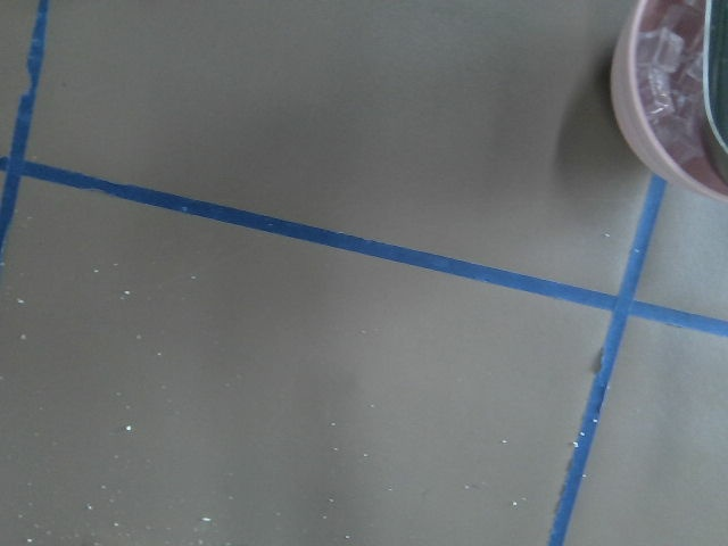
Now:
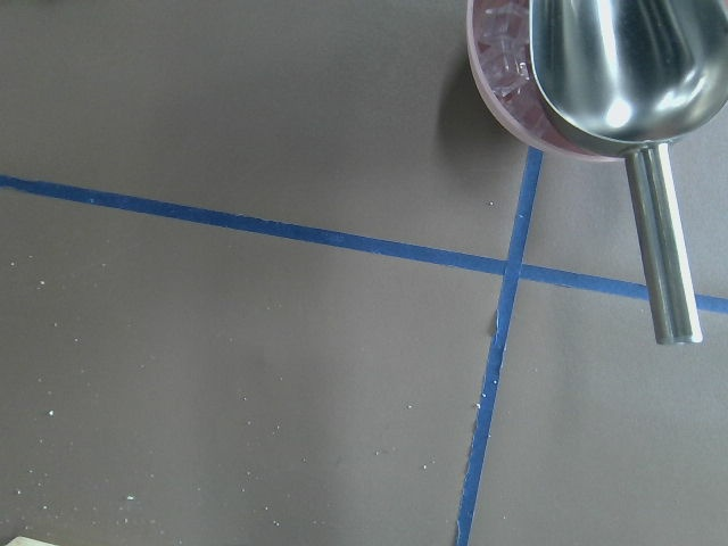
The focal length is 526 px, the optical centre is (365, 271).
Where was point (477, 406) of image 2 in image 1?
[573, 445]
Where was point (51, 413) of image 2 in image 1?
[129, 428]
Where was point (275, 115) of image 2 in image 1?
[385, 129]
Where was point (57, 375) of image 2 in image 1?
[137, 389]
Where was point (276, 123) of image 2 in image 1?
[386, 137]
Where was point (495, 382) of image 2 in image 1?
[595, 421]
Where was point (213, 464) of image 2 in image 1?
[296, 489]
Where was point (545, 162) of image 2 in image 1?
[667, 195]
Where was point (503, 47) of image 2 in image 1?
[648, 75]
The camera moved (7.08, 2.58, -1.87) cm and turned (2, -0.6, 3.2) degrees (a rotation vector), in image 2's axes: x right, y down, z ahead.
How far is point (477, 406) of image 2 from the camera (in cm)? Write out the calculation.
Same point in image 1: (573, 445)
Lens distortion: small
Corrected for the turn = (573, 445) rotated by (-2, 0.6, -3.2) degrees = (592, 454)
Disparity in x = 592 − 477 = 115 px
Pixels from centre = 592 − 365 = 227 px
Depth = (focal length × move right − pixels from centre × move ahead) ÷ disparity = (526 × 7.08 − 227 × (-1.87)) ÷ 115 = (3724.08 − (-424.49)) ÷ 115 = 4148.57 ÷ 115 = 36.1 cm
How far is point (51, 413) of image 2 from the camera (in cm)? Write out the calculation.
Same point in image 1: (129, 428)
Lens distortion: small
Corrected for the turn = (129, 428) rotated by (-2, 0.6, -3.2) degrees = (143, 460)
Disparity in x = 143 − 51 = 92 px
Pixels from centre = 143 − 365 = -222 px
Depth = (focal length × move right − pixels from centre × move ahead) ÷ disparity = (526 × 7.08 − (-222) × (-1.87)) ÷ 92 = (3724.08 − 415.14) ÷ 92 = 3308.94 ÷ 92 = 36.0 cm
